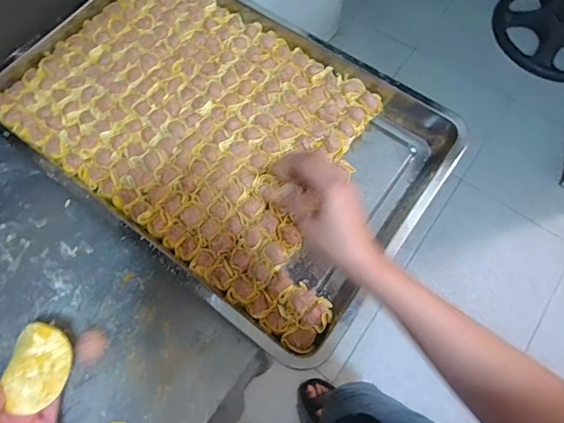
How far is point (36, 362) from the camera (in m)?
0.437
